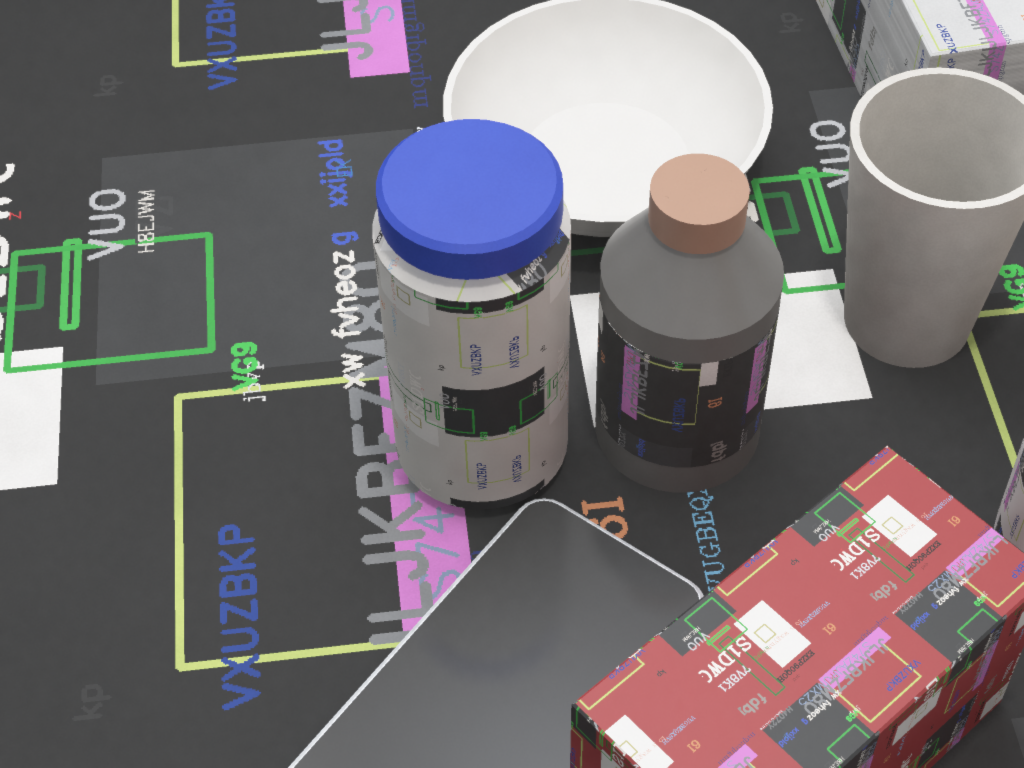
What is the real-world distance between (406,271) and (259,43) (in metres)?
0.272

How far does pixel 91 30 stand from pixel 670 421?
338mm

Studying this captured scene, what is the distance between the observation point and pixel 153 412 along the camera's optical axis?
0.647 m

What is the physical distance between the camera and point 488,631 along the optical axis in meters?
0.580

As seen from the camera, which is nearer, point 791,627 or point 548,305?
point 791,627

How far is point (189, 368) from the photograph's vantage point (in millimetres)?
659

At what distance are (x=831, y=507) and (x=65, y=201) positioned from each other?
0.345 meters

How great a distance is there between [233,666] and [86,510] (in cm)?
8.3

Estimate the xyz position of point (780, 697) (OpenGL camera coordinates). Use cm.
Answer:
(7.2, -8.5, -48.8)

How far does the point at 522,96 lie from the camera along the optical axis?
0.729m

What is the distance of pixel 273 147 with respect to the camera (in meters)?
0.729

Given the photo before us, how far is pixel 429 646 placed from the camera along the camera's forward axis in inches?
22.72

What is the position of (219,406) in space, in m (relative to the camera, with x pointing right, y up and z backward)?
(-0.105, -0.008, -0.648)

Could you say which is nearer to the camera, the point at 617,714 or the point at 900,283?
the point at 617,714

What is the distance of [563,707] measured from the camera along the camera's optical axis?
1.848ft

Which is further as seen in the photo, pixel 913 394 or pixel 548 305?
pixel 913 394

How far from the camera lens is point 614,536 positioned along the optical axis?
23.73 inches

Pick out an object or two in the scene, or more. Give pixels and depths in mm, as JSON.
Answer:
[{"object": "cup", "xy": [918, 240], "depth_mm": 593}, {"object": "jar", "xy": [475, 310], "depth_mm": 530}]
